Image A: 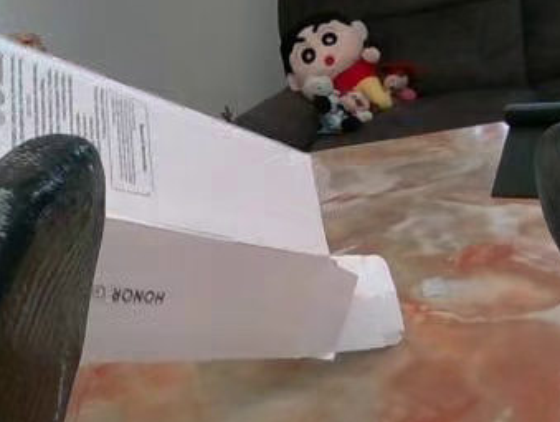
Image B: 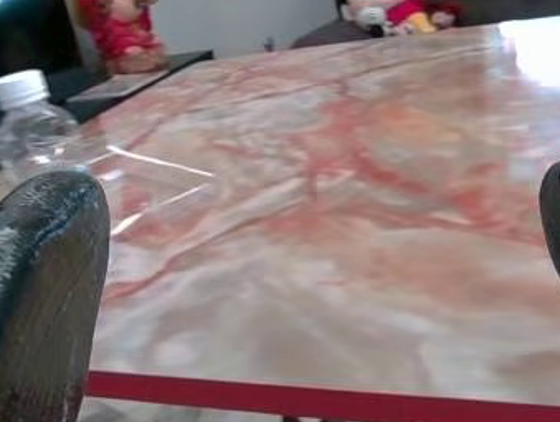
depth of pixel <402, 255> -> It's about 40.8 centimeters away.
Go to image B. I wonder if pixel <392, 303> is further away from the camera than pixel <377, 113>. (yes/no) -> No
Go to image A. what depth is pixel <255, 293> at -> The depth is 31.6 centimeters.
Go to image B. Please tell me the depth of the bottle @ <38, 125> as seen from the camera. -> Around 41.9 centimeters.
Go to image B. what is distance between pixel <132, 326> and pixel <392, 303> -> About 14.7 centimeters, straight-line.
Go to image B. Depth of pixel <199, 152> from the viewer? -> Pixel <199, 152> sits about 67.6 centimeters away.
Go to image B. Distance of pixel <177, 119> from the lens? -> Somewhere near 82.6 centimeters.
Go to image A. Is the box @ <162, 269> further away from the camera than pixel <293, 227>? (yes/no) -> No
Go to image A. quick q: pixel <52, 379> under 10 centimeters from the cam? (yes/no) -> Yes
